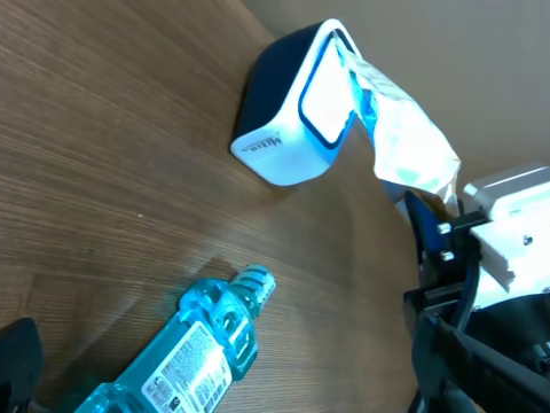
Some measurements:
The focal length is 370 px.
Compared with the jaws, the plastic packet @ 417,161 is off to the right.
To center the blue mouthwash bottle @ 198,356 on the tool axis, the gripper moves 1.8 cm to the left and 11.5 cm down.
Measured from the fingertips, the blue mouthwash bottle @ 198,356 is 15.2 cm away.
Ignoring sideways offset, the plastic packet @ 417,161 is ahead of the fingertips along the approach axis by 12.1 cm.
